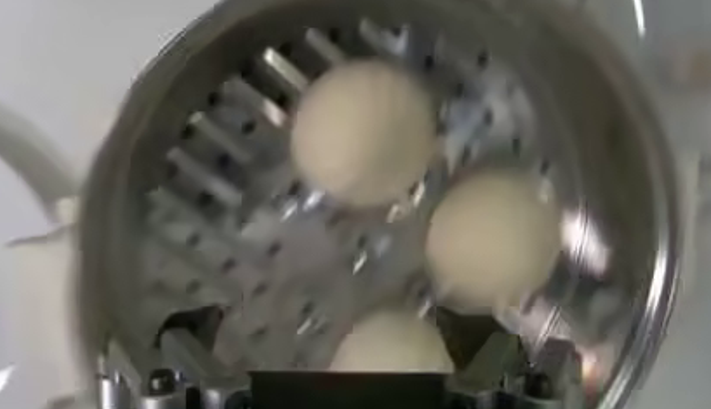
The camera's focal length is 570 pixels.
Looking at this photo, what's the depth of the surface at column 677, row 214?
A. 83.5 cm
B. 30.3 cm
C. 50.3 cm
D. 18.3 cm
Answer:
B.
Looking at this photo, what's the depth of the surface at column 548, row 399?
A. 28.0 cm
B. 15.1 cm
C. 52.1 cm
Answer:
B.
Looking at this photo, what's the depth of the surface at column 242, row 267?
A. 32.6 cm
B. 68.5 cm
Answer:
A.
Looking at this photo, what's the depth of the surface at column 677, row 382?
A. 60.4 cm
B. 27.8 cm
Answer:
A.
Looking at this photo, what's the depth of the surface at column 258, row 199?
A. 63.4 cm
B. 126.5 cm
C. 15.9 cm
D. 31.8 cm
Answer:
D.
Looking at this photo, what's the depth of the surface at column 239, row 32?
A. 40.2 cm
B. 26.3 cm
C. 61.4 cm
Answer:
B.
